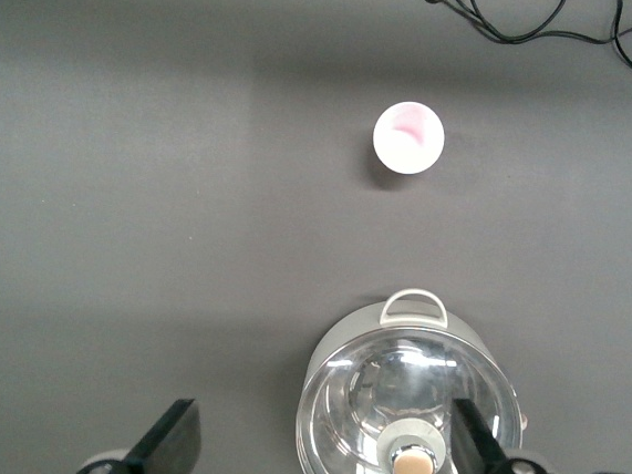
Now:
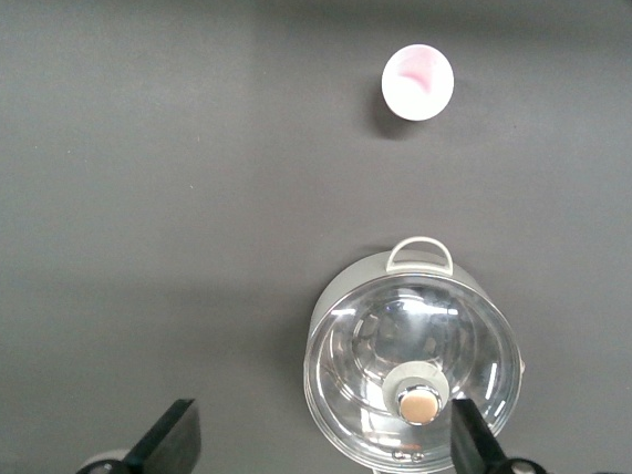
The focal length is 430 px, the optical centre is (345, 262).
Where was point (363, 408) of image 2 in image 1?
[359, 463]
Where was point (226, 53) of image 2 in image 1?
[225, 111]
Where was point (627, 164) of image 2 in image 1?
[624, 212]
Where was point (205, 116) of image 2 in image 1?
[204, 170]
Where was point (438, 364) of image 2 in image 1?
[438, 418]
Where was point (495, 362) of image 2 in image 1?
[496, 416]
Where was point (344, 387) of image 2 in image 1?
[341, 441]
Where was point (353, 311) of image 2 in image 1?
[349, 363]
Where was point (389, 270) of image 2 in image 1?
[382, 323]
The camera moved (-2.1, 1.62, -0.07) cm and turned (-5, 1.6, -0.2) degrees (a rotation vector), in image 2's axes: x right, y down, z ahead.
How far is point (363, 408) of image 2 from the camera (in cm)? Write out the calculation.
In image 1: (359, 463)
Lens distortion: small
With the camera's turn undone = (359, 463) rotated by (5, -1.6, 0.2) degrees = (346, 419)
Parallax in x = 346 - 363 = -17 px
Pixels from centre = 346 - 345 = 1 px
Depth = (focal length * move right - pixels from centre * move ahead) / parallax = (430 * (-2.1) - 1 * (-0.07)) / (-17) = (-903 - (-0.07)) / (-17) = -902.93 / (-17) = 53.1 cm
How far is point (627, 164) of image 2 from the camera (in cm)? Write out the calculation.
In image 1: (624, 212)
Lens distortion: small
With the camera's turn undone = (624, 212) rotated by (5, -1.6, 0.2) degrees = (611, 176)
Parallax in x = 611 - 627 = -16 px
Pixels from centre = 611 - 345 = 266 px
Depth = (focal length * move right - pixels from centre * move ahead) / parallax = (430 * (-2.1) - 266 * (-0.07)) / (-16) = (-903 - (-18.62)) / (-16) = -884.38 / (-16) = 55.3 cm
